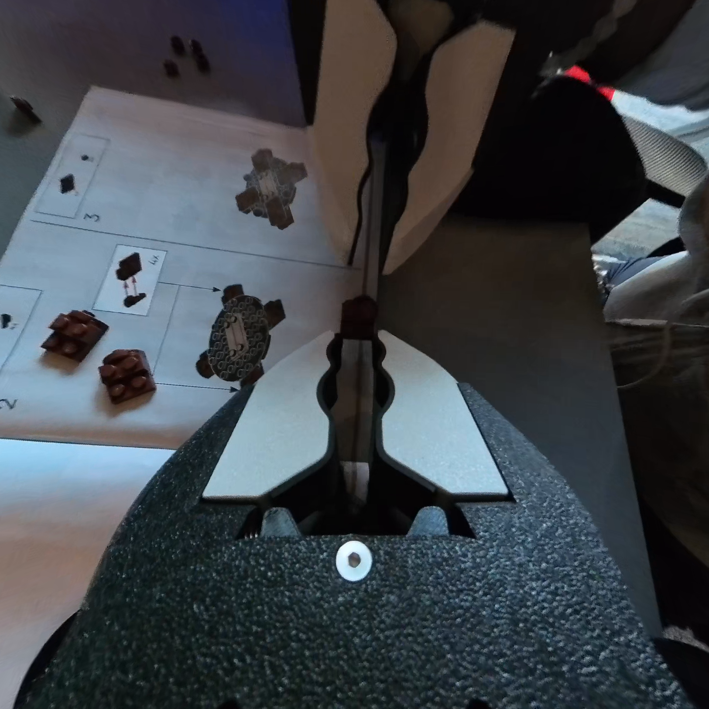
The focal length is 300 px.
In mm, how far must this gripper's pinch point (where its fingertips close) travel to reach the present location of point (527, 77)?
116

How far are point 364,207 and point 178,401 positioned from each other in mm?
146

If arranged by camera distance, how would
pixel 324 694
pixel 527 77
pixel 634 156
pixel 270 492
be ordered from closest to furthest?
pixel 324 694
pixel 270 492
pixel 527 77
pixel 634 156

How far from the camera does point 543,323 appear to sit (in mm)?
175

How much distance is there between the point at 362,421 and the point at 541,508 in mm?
87

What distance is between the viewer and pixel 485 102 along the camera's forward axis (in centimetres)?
11.0

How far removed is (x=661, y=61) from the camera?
0.596 ft

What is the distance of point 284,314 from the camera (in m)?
0.15

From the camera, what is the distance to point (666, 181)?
0.33m

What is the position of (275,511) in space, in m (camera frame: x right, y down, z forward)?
(-0.016, 0.032, 0.060)

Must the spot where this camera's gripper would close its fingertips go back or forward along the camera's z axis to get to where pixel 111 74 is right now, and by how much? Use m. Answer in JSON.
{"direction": "forward", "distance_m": 0.036}

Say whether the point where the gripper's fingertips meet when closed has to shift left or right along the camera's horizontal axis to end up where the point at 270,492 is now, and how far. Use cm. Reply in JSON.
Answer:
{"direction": "left", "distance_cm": 1.8}

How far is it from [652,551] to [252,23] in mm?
497

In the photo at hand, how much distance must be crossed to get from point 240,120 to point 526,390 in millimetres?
234

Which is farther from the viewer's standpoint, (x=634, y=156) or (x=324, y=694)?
(x=634, y=156)

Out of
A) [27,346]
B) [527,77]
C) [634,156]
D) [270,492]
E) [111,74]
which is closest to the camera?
[270,492]

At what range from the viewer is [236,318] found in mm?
147

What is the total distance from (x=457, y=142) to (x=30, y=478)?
20.6 centimetres

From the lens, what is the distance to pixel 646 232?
1.25 m

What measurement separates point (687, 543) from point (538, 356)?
191mm

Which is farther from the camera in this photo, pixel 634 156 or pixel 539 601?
pixel 634 156

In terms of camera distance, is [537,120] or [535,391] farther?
[537,120]

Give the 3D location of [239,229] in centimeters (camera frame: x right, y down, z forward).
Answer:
(-6.3, -6.8, 16.2)

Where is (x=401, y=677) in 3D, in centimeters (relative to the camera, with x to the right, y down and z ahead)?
(0.6, 4.2, 3.8)

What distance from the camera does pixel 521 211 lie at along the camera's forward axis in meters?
0.19

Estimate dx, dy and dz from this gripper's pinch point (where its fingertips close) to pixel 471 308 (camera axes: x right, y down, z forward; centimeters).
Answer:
(6.7, -1.8, 2.7)

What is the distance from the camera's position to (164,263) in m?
0.15
